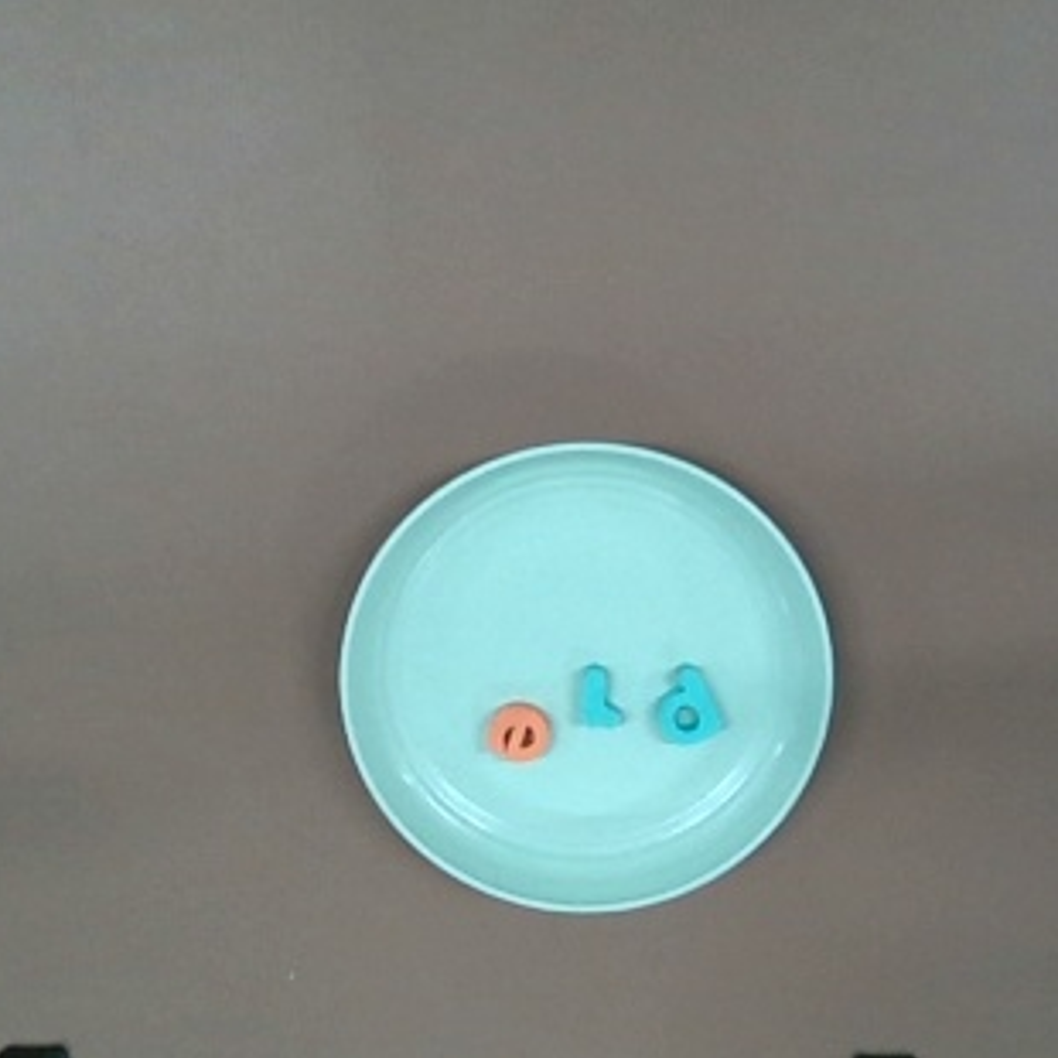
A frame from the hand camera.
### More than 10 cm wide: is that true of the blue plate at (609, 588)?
Yes

